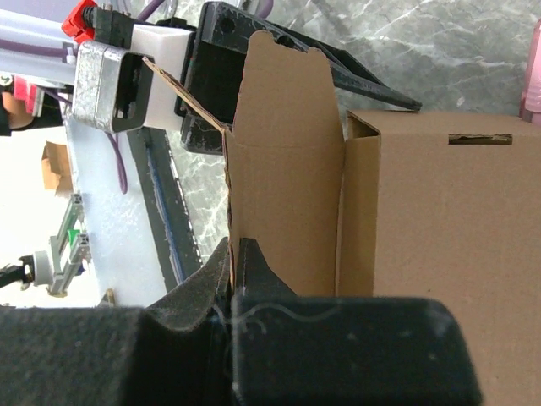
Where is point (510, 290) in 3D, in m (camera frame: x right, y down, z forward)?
(0.103, 0.038, 0.162)

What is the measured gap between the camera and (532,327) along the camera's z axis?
0.166 meters

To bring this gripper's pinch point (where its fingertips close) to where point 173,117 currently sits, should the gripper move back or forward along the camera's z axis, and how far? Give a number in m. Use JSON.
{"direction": "forward", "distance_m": 0.076}

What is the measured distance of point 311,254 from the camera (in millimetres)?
172

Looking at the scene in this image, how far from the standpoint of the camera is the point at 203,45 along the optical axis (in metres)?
0.203

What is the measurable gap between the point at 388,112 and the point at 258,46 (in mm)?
95

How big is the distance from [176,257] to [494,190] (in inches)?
17.51

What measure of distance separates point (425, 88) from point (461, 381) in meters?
0.249

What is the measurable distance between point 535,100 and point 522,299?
10.1 cm

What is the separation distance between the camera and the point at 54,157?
2.611 metres

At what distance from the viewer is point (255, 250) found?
0.125 meters

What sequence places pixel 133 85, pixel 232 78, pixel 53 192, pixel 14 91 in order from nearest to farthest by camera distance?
pixel 133 85 < pixel 232 78 < pixel 14 91 < pixel 53 192

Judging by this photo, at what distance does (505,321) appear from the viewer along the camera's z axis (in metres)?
0.164

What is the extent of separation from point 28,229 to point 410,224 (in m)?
2.977

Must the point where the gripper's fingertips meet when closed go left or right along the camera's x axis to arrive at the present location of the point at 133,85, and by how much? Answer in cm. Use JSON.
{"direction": "left", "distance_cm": 6.1}

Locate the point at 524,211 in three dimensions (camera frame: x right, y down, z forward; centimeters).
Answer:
(10.6, 0.4, 15.6)

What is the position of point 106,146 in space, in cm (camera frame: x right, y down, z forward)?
(-35.4, -12.1, 77.2)

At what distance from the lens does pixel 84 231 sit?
0.938 meters

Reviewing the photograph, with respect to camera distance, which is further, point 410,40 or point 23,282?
point 23,282

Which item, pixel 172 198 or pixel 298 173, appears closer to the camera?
pixel 298 173

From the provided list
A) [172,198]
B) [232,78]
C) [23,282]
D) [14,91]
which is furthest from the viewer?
[14,91]

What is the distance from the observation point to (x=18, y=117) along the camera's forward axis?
1.455 meters

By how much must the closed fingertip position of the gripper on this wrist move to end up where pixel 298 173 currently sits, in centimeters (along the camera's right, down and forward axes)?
(2.4, -3.1, 1.4)

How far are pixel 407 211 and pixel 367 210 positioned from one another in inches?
0.61

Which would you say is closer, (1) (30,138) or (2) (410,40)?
(2) (410,40)

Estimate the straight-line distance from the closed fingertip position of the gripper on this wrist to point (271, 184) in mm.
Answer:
29

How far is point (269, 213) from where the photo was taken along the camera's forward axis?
15.5 centimetres
